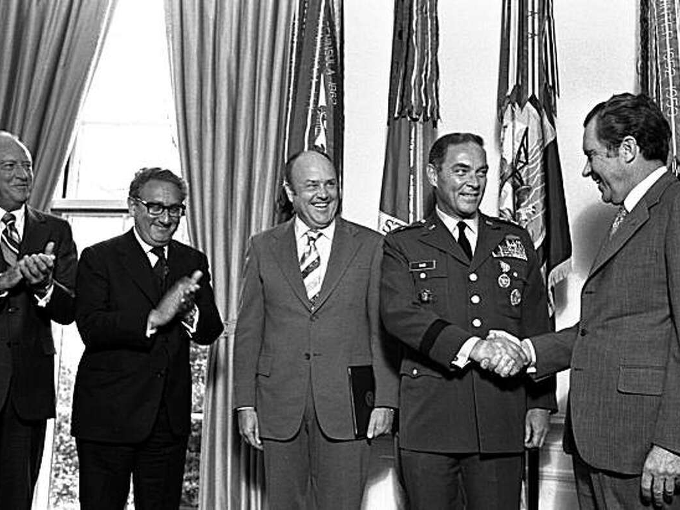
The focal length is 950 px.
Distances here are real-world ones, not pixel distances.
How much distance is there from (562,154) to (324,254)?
126 cm

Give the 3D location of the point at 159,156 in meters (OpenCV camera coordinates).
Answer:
(-0.89, -0.49, 4.73)

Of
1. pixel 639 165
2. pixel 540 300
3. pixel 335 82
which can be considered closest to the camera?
pixel 639 165

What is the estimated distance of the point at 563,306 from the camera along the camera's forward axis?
12.8 ft

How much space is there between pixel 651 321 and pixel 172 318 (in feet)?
5.24

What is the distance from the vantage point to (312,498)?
3214 mm

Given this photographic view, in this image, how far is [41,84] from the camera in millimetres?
4525

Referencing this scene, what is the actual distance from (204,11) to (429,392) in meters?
2.30

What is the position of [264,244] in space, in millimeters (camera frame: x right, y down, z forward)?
(-272, -39, 3413)

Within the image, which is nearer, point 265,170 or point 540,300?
point 540,300

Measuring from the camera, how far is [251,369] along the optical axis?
3.28m

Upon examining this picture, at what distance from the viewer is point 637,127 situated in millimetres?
2532

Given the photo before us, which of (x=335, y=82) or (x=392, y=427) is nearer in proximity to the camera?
(x=392, y=427)

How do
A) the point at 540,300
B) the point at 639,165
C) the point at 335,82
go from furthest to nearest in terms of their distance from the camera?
the point at 335,82 > the point at 540,300 > the point at 639,165

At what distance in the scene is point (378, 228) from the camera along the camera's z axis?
391 cm

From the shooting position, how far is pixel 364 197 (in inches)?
170

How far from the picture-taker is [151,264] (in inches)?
133

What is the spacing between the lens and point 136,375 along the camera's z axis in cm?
321

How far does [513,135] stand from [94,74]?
2140 mm

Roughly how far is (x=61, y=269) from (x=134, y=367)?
53 cm

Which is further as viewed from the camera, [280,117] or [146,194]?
[280,117]

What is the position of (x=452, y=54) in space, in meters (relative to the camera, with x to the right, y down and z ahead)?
(0.50, -0.90, 4.26)

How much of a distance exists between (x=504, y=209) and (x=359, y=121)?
99cm
